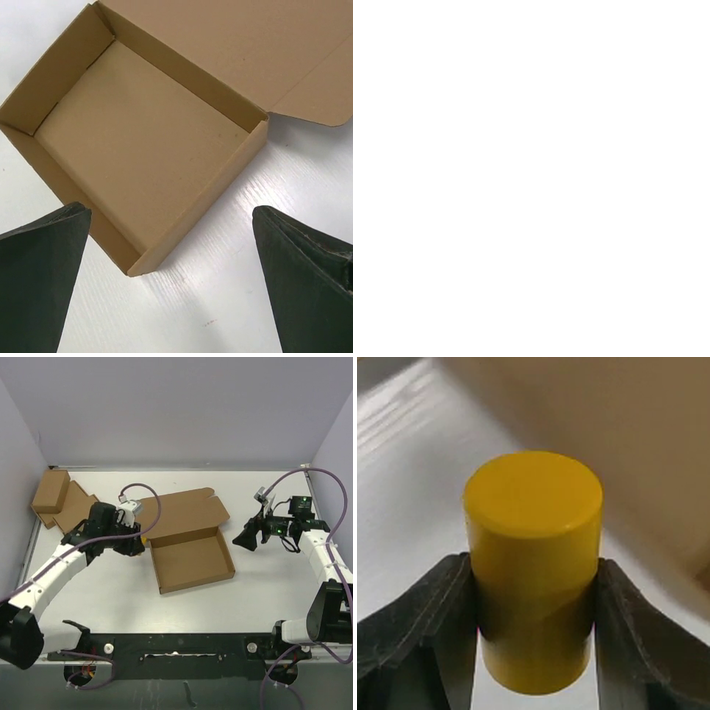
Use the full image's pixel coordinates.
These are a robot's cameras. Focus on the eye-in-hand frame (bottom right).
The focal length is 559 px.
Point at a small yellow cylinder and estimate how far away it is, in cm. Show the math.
Location: (534, 564)
Edges: (474, 573), (595, 573)
Size in pixels = 595 - 474 = 121 px
Real size ≈ 2.7 cm
Distance = focal length · real size / size in pixels = 559 · 2.7 / 121 = 12.5 cm
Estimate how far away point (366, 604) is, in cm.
26.9
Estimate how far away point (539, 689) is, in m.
0.143
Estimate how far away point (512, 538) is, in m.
0.111
